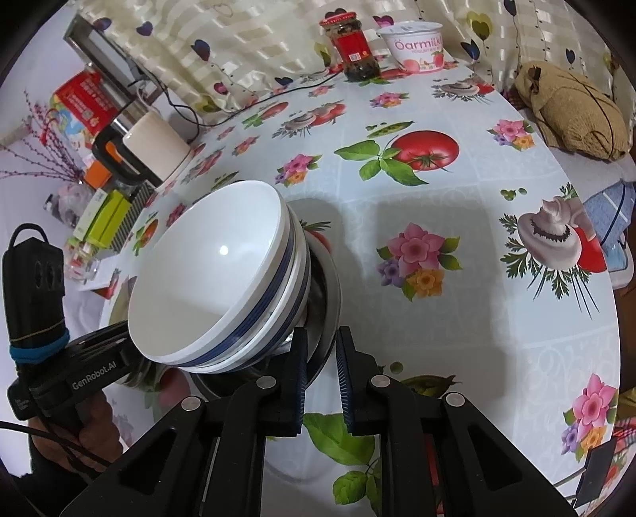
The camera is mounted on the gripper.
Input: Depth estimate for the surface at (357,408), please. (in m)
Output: 0.068 meters
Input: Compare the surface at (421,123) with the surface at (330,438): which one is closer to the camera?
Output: The surface at (330,438)
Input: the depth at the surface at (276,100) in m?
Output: 0.445 meters
